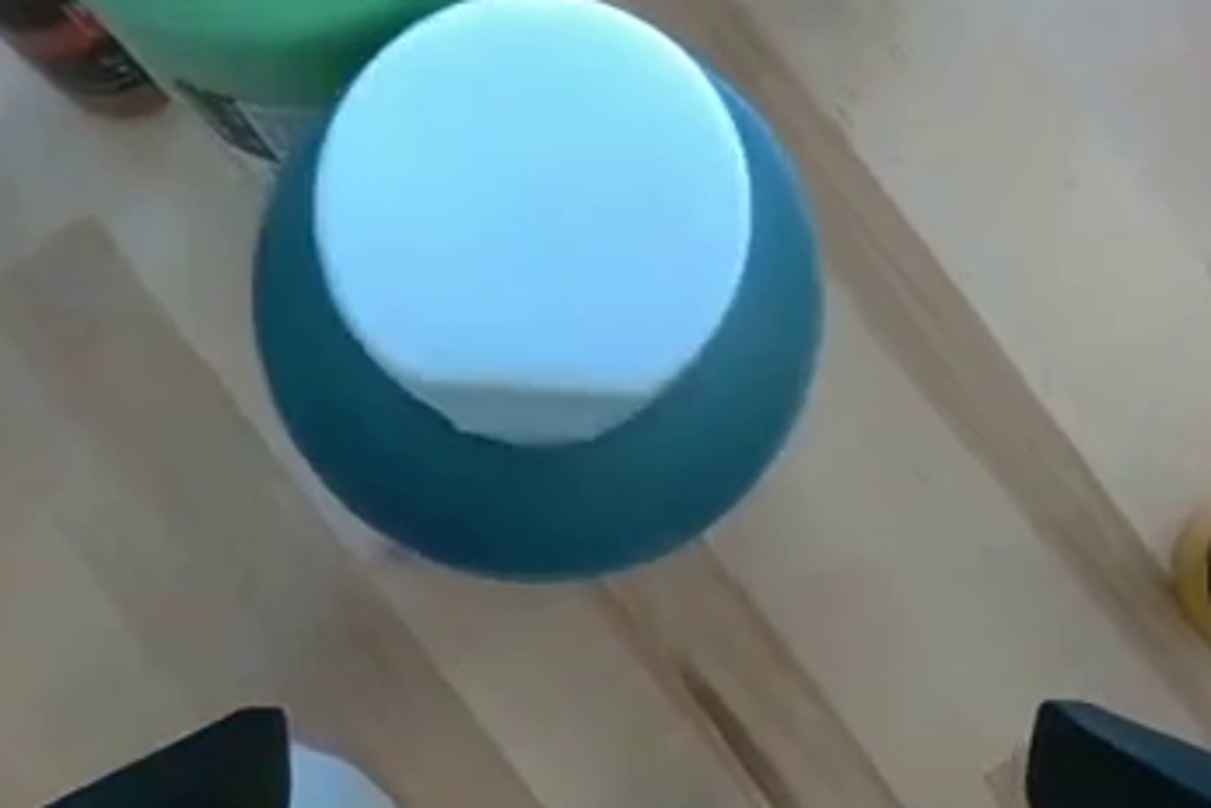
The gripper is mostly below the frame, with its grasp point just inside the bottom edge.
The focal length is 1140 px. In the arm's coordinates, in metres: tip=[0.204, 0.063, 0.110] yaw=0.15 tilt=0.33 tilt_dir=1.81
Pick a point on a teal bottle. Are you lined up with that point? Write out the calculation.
Teal bottle: at (537, 281)
Going straight down, the gripper lands at: (652, 635)
Gap right in the image ≈ -0.013 m
Gap up in the image ≈ 0.037 m
Image right, in the arm's axes = (cos(yaw), sin(yaw)) = (cos(0.15), sin(0.15)) = (0.989, 0.149)
Image up, in the arm's axes = (-sin(yaw), cos(yaw)) = (-0.149, 0.989)
Move = gap right * image right + gap up * image up = -0.013 * (0.989, 0.149) + 0.037 * (-0.149, 0.989) = (-0.018, 0.035) m
Goal = tip + move = (0.204, 0.063) + (-0.018, 0.035) = (0.186, 0.098) m
Length of the move = sqrt((-0.018)^2 + 0.035^2) = 0.039 m
Lined up (within 0.02 m)? 0.039 >= 0.02, so no
